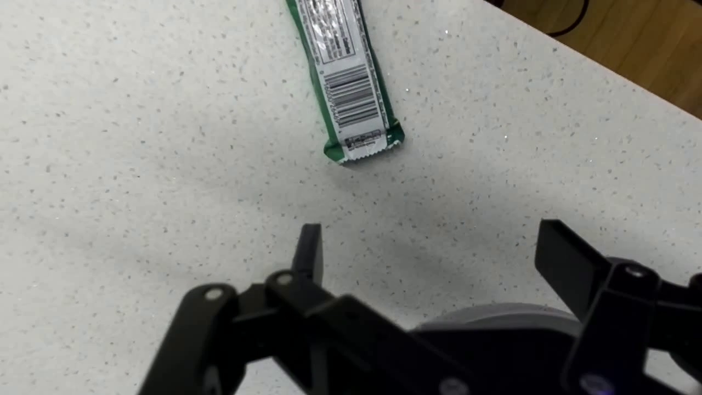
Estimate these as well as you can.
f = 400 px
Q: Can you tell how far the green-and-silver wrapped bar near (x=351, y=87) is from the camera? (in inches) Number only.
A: 9.1
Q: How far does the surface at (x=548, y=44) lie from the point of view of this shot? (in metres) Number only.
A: 0.254
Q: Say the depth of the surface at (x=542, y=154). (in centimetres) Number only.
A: 27.8
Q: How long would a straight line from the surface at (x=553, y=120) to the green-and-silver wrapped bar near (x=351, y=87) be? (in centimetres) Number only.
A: 14.2
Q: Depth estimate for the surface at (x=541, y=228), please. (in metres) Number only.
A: 0.161
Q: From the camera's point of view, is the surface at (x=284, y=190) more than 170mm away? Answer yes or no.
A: Yes
